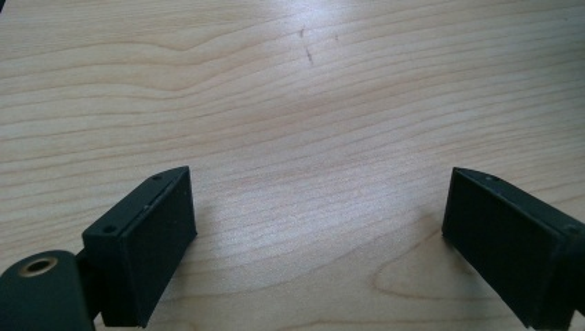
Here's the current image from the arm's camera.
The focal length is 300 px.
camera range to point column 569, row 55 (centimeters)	14
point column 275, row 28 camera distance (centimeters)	15
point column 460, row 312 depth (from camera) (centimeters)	9
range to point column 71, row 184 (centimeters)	11
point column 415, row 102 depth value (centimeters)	13
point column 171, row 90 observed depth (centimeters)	13
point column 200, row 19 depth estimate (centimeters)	15
